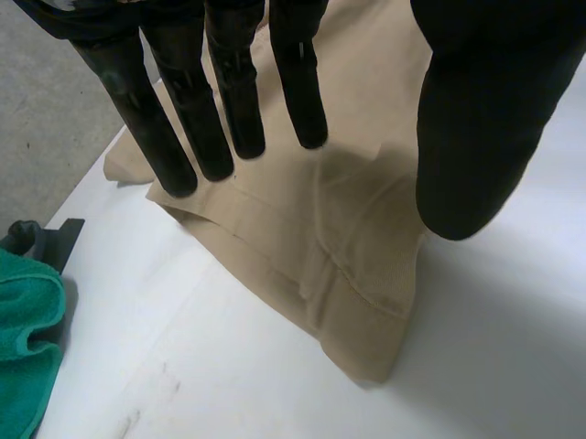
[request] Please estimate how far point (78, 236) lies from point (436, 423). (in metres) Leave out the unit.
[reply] 0.505
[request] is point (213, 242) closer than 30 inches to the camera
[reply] Yes.
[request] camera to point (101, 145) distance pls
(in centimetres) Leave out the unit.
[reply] 69.1
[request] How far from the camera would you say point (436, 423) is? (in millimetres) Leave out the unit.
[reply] 147
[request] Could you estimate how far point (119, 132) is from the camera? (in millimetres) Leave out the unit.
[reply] 700
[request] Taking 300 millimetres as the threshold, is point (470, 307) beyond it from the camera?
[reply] No.
